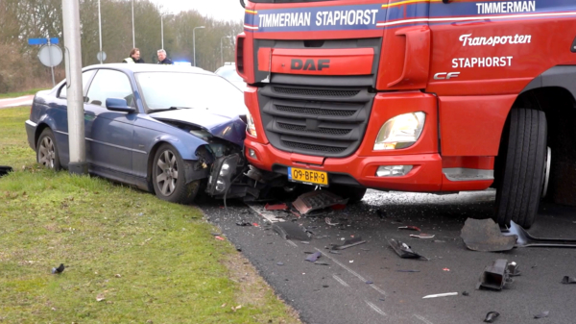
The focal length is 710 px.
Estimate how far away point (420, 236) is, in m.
6.26
